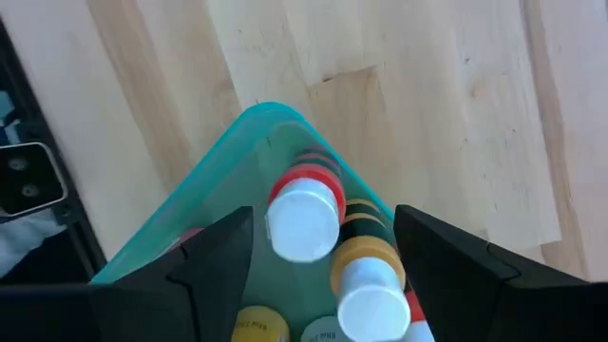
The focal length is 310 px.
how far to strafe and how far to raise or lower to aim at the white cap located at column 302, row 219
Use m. 0.011 m to the left, 0.000 m up
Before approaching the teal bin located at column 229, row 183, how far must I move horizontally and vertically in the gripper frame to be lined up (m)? 0.062 m to the left, 0.031 m down
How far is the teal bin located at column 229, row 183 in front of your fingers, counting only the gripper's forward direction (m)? 0.103 m
